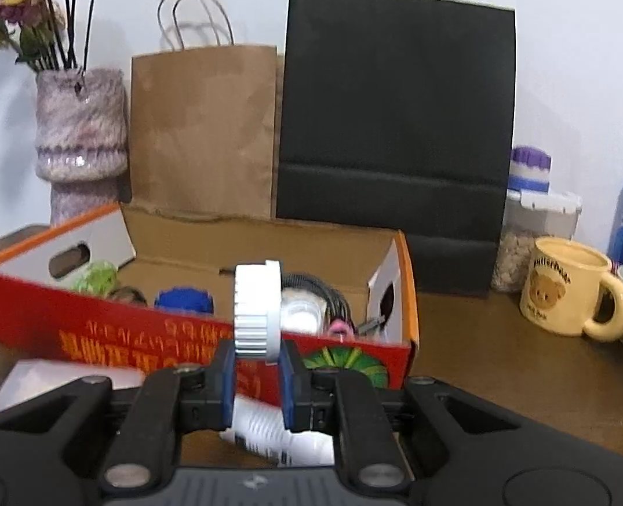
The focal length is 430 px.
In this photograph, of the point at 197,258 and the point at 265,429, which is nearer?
the point at 265,429

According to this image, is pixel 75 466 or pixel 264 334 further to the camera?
pixel 264 334

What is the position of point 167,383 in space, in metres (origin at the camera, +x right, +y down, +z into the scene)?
(-0.030, 0.028, 0.086)

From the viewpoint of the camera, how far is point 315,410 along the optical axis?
0.301 ft

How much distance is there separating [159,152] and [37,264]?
0.790 feet

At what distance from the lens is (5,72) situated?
0.56 metres

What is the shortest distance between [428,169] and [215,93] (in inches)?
10.54

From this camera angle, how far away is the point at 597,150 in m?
0.52

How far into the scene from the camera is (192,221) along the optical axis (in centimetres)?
47.3

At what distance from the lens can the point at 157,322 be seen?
9.85 inches

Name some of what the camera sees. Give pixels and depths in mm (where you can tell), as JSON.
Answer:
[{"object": "pale tub", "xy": [35, 382], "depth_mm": 204}, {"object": "white ribbed cap", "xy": [258, 313], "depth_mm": 131}, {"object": "red box", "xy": [192, 339], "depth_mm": 250}, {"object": "white bottle", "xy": [279, 435]}]

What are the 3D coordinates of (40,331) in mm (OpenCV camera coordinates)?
(-201, 60, 274)

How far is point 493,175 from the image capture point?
43.5cm

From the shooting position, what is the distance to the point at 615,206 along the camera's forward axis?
539 mm

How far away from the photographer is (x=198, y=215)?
0.47 metres

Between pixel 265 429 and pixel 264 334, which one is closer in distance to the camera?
pixel 264 334

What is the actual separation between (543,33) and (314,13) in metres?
0.33

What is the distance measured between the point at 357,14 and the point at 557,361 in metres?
0.40
